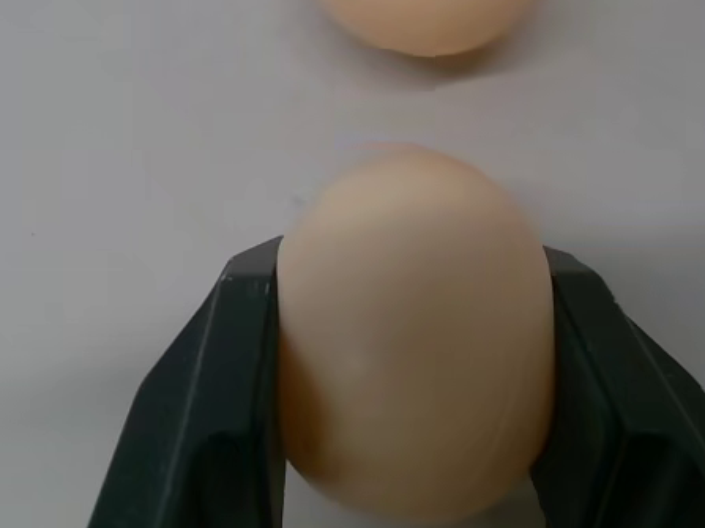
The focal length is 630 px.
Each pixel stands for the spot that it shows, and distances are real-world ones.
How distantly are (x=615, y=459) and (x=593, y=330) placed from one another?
14 mm

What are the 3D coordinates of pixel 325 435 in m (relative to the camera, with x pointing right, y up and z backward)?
(-0.003, -0.019, -0.070)

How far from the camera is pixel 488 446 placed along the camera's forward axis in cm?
6.9

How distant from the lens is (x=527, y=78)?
4.50 inches

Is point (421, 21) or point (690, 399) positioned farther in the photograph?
point (421, 21)

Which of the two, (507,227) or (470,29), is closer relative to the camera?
(507,227)

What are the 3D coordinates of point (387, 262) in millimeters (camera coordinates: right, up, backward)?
(4, 0, -68)

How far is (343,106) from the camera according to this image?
0.119 meters

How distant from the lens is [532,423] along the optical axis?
71 mm

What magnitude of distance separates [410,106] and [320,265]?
0.057m

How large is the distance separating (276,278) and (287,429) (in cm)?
1.8

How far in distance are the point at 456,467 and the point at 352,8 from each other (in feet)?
0.238

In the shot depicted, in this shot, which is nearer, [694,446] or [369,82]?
[694,446]

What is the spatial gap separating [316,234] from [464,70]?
61 millimetres

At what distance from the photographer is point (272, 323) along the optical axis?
71mm

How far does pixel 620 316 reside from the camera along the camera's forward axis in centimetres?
7.1

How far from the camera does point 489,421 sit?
0.069m

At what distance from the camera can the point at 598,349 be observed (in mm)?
67

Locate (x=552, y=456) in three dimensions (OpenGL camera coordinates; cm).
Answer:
(2.3, -2.2, -7.2)

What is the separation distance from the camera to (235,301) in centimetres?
7.2
